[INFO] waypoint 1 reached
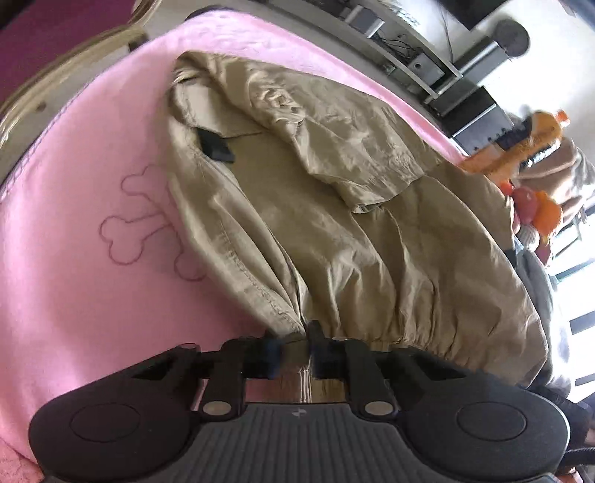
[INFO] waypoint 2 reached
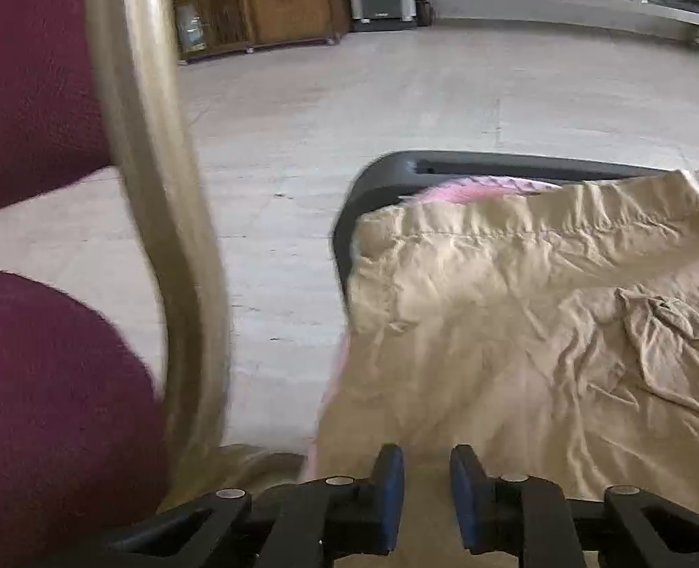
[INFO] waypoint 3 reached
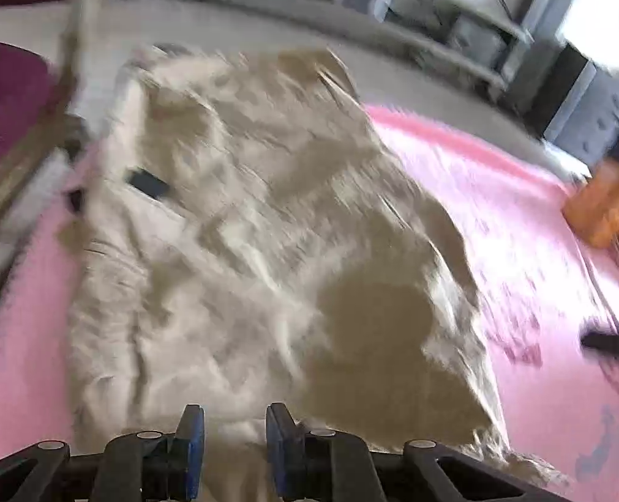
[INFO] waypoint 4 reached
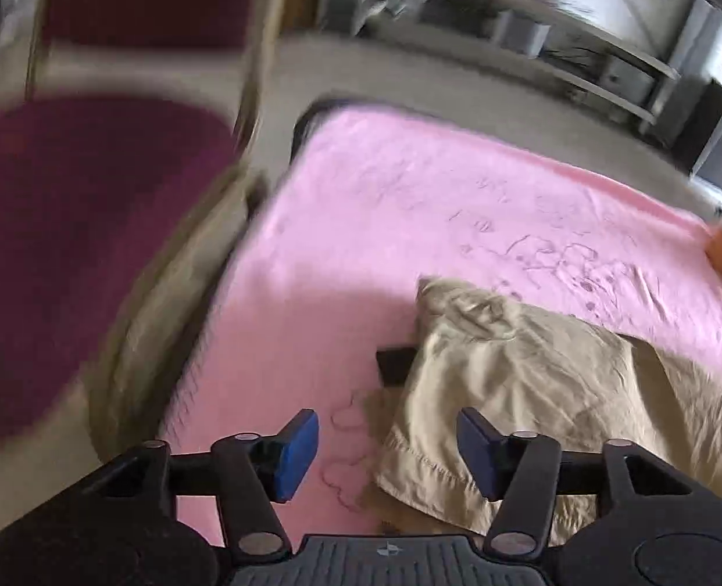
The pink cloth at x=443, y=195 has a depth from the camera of 41.3cm.
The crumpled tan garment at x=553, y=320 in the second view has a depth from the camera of 17.2cm.
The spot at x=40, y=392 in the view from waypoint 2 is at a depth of 16.4cm.
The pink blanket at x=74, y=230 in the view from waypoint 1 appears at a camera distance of 11.1cm.
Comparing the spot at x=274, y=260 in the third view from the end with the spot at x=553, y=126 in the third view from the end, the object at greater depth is the spot at x=553, y=126 in the third view from the end.
